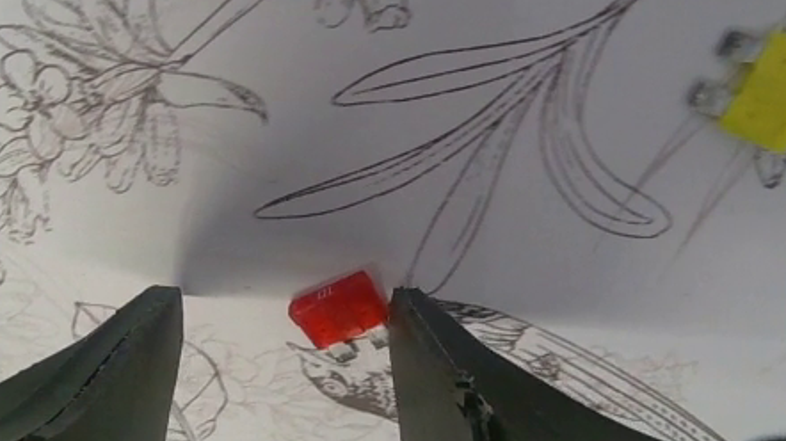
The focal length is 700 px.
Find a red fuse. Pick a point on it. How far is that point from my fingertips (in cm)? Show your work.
Where the fingertips would meet: pixel (265, 304), depth ≈ 14.9 cm
Red fuse: pixel (340, 312), depth ≈ 15.2 cm
Forward = object depth - fingertip depth = 15.2 - 14.9 = 0.3 cm
Right of the fingertips ≈ 1.6 cm
Down from the fingertips ≈ 0.2 cm
Total distance = sqrt(forward^2 + right^2 + down^2) = sqrt(0.3^2 + 1.6^2 + 0.2^2) = 1.6 cm
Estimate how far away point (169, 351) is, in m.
0.134
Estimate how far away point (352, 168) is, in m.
0.139
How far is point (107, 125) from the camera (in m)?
0.141
